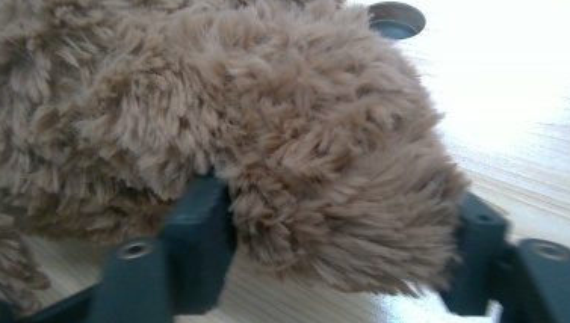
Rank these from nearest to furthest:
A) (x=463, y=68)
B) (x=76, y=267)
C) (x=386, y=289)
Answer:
(x=386, y=289) < (x=76, y=267) < (x=463, y=68)

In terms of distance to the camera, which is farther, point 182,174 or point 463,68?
point 463,68

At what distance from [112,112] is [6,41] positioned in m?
0.038

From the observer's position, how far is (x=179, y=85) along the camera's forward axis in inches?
3.52

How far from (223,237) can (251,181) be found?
0.015m

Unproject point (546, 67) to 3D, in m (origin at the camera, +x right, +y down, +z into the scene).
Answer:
(0.169, -0.061, 0.208)

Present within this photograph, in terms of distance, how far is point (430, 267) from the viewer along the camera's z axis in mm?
76

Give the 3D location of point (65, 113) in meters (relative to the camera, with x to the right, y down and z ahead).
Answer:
(-0.061, -0.013, 0.092)

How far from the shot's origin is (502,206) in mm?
157

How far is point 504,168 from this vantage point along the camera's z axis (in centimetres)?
16.9

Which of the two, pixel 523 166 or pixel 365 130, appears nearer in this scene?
pixel 365 130

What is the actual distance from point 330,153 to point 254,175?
19mm

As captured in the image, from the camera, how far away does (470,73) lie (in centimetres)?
21.1

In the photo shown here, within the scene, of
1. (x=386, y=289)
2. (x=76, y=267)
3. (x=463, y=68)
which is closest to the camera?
(x=386, y=289)

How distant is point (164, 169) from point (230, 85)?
2.8cm

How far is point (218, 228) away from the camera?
2.93 inches

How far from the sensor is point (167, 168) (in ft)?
0.284

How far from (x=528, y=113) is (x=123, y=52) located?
21.0 cm

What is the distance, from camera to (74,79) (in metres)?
0.094

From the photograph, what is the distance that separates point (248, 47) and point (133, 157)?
0.044 m

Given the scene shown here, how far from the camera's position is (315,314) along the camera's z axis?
0.452 feet

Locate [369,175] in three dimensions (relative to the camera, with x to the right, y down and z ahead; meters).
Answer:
(0.021, 0.004, 0.081)

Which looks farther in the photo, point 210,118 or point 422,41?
point 422,41
